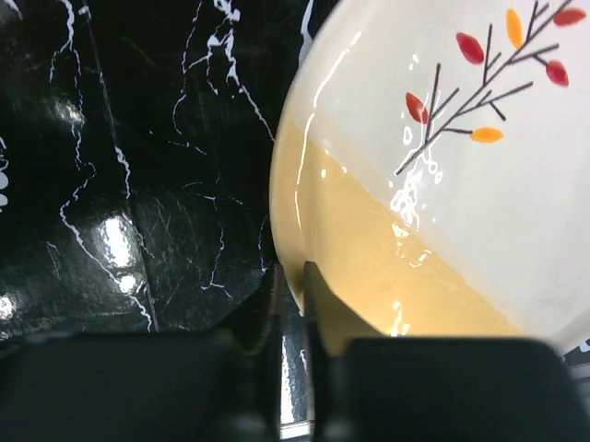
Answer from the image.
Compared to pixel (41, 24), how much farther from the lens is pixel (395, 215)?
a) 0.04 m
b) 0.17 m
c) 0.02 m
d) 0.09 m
a)
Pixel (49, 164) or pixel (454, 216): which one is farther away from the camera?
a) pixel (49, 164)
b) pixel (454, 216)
b)
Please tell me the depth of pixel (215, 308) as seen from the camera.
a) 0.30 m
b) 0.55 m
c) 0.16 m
c)
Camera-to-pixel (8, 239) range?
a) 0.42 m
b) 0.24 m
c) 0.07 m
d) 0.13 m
d)
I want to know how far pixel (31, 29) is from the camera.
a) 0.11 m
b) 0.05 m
a)
